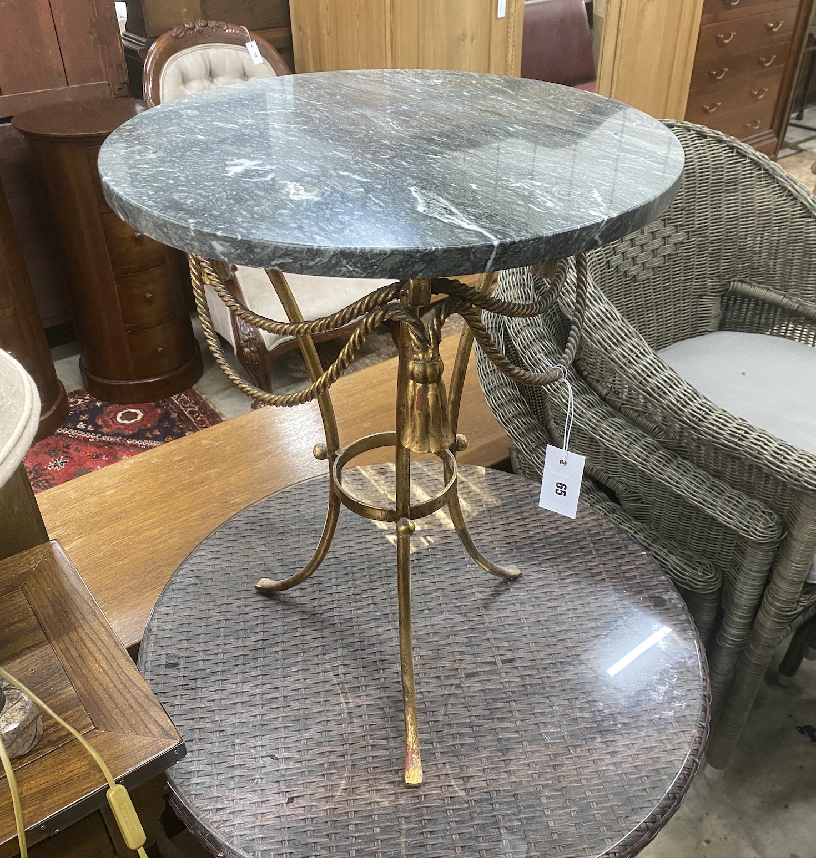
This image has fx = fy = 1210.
Question: What's the range from the camera to the round marble table top?
Answer: It's 0.949 meters away.

Question: I'd like the distance from the camera to the white auction tag near (561, 481).
Answer: Close to 1.184 meters.

Question: distance from camera to the point at (723, 578)?
Answer: Maybe 1.416 meters.

